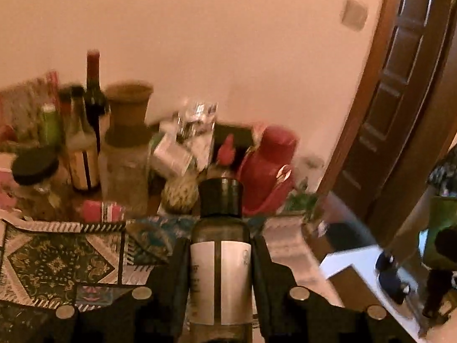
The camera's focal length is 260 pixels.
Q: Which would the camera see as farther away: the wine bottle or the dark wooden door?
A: dark wooden door
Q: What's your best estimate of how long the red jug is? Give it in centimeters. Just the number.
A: 15.4
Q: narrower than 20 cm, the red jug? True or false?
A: true
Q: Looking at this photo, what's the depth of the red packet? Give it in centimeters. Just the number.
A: 41.7
